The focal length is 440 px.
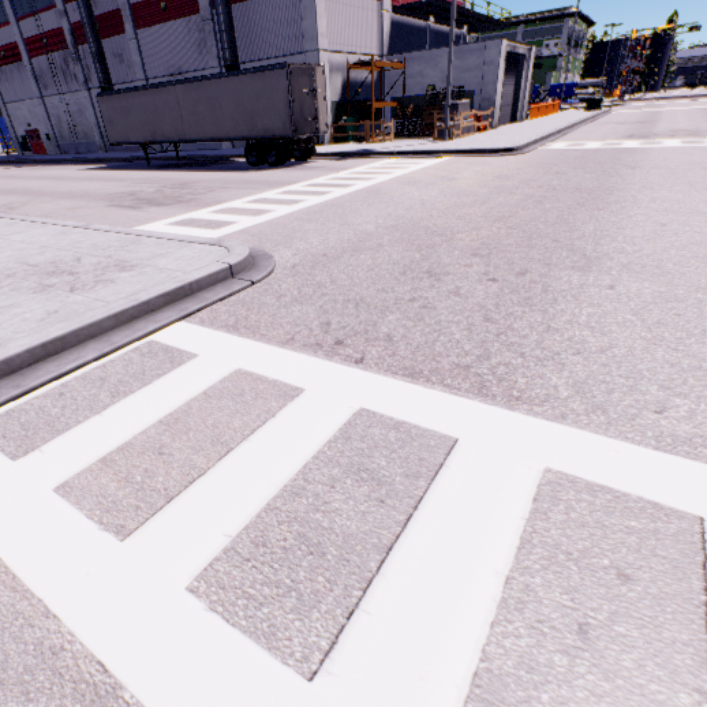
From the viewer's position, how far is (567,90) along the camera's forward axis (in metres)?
75.1

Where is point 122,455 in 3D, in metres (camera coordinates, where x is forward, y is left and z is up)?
(3.19, 1.76, -0.78)

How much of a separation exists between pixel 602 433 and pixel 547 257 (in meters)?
4.28

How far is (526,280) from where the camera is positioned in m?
6.05

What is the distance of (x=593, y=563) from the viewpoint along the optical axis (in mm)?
2364

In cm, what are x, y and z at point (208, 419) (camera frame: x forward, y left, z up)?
(355, 122, -55)

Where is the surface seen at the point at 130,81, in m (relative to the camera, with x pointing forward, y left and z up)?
(33.81, 17.65, 21.41)

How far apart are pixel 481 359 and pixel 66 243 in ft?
26.9

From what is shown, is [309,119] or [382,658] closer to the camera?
[382,658]

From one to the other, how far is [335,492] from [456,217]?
315 inches

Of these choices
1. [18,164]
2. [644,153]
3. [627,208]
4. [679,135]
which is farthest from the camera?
[18,164]

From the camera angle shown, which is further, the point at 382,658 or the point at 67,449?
the point at 67,449

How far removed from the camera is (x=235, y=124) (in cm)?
2116

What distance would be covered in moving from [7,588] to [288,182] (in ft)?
51.2

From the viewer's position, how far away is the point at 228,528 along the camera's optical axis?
102 inches

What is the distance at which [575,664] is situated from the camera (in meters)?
1.94

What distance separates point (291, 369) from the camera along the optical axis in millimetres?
4222

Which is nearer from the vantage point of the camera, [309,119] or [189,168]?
[309,119]

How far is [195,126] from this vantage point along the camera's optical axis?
22.6m

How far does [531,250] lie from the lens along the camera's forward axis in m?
7.21

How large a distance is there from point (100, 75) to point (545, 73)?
78482mm

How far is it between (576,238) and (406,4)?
31890mm

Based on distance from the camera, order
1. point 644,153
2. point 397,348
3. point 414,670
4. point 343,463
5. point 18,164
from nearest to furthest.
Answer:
point 414,670 < point 343,463 < point 397,348 < point 644,153 < point 18,164
